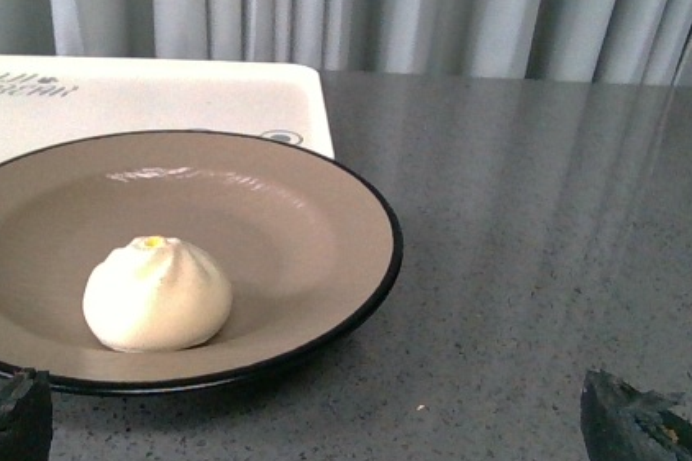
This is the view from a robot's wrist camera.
Measured left/right from the fingertips, the bun sits 4cm to the left.
From the end effector fingertips to the plate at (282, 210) it is 26cm.
The fingertips would draw level with the bun after a forward move of 12cm.
